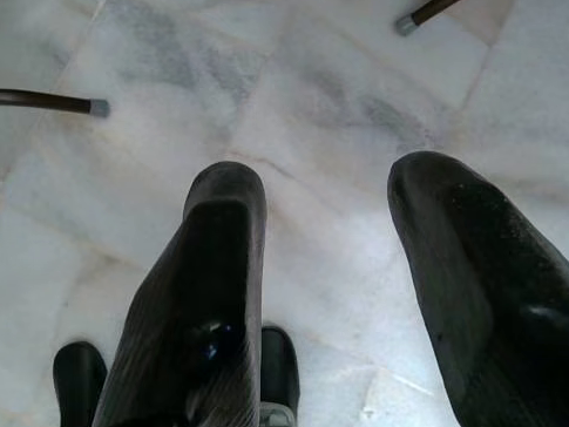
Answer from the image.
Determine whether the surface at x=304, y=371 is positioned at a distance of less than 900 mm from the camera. Yes.
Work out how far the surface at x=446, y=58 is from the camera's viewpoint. 700 mm.
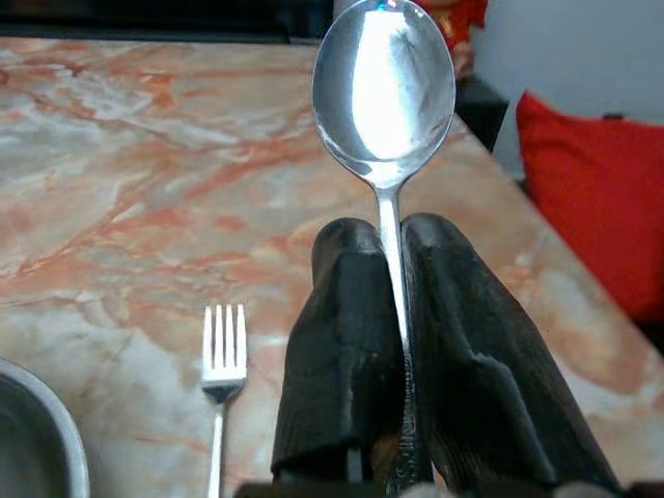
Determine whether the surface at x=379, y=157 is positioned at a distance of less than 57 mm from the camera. No.
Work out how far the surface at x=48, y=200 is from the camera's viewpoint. 341 mm.
